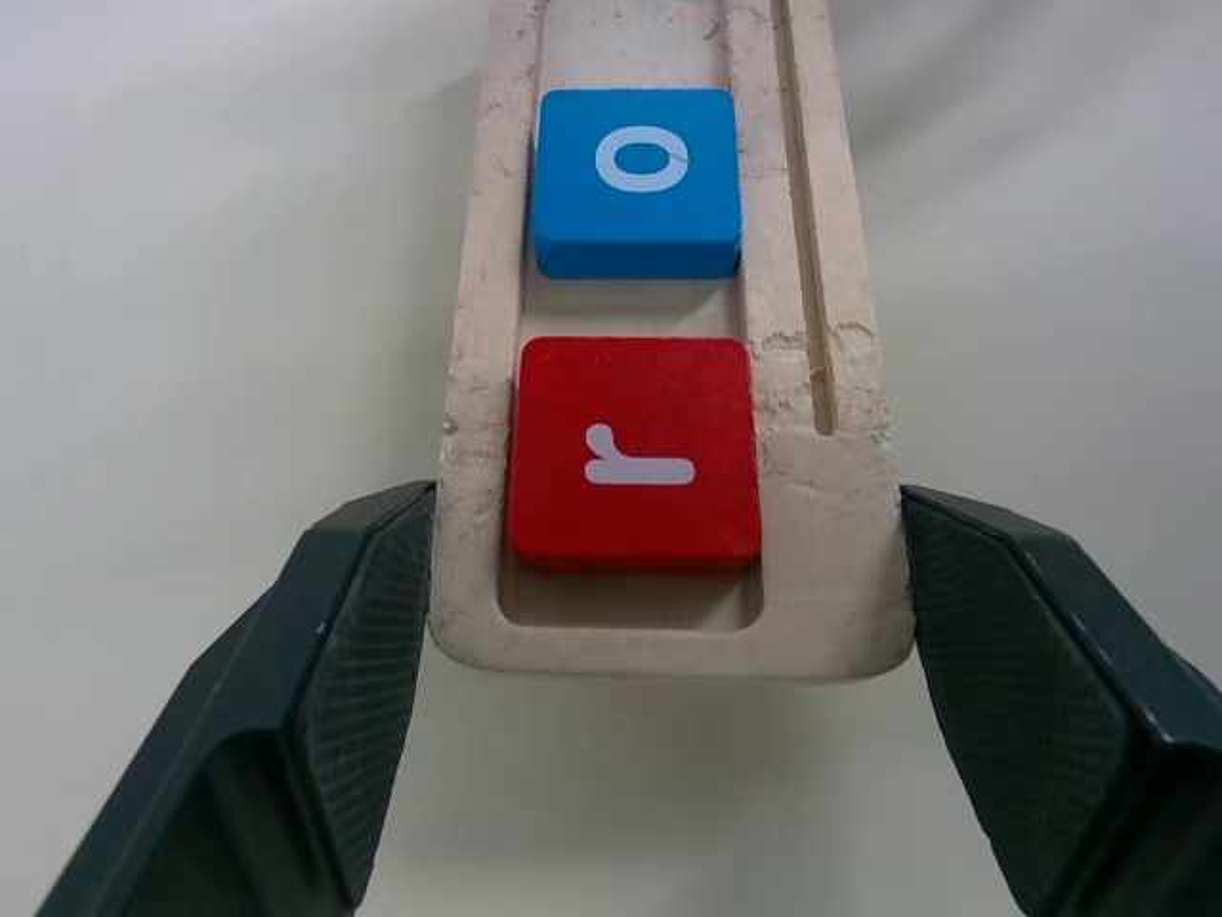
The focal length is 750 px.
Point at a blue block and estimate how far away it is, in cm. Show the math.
Position in the image: (638, 199)
Opposite edges: (535, 184), (737, 184)
Apparent size = 737 - 535 = 202 px
Physical size: about 3.0 cm
Distance = focal length * physical size / apparent size = 750 * 3.0 / 202 = 11.1 cm
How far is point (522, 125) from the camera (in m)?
0.12
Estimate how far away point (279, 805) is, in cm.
6.1
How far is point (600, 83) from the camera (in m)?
0.13
